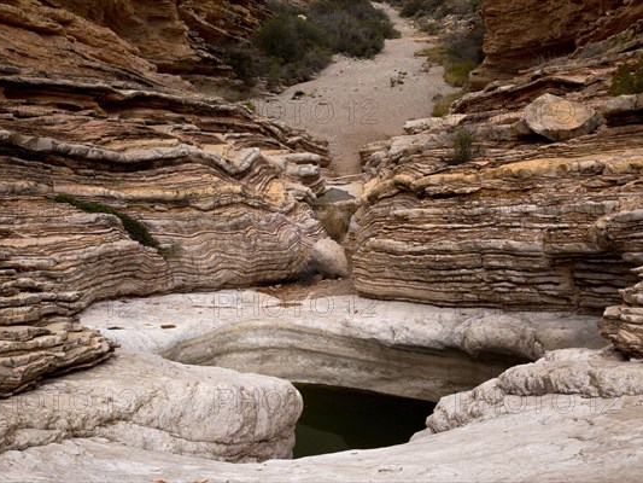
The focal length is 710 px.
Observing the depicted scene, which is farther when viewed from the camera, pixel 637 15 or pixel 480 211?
pixel 637 15

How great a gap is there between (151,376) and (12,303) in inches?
62.6

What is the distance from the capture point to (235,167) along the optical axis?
14.9 metres

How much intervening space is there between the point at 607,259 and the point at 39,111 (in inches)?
402

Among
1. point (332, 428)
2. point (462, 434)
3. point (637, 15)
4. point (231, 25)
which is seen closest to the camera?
point (462, 434)

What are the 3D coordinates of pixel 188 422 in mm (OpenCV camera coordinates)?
(-1330, 1809, 7161)

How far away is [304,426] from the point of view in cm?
1083

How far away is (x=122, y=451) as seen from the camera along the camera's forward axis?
6052 mm

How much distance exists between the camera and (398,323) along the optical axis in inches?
420

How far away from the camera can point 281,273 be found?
14122mm

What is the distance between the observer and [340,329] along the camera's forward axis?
1109 centimetres

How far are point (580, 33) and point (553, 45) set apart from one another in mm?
2429

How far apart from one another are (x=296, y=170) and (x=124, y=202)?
257 inches

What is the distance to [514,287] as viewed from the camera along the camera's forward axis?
10040 millimetres

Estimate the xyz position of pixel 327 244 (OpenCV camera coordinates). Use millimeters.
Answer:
(128, 64, 15054)

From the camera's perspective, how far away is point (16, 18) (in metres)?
15.3

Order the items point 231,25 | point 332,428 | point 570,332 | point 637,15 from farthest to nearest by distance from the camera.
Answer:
point 231,25 → point 637,15 → point 332,428 → point 570,332

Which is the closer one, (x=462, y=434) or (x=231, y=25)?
(x=462, y=434)

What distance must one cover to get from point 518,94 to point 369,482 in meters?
11.8

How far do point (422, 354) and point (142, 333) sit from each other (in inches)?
161

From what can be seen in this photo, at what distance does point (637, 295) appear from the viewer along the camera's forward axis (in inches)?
280

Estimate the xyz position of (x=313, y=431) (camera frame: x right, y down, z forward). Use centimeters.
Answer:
(-13, 286, 1071)

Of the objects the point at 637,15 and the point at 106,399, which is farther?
the point at 637,15
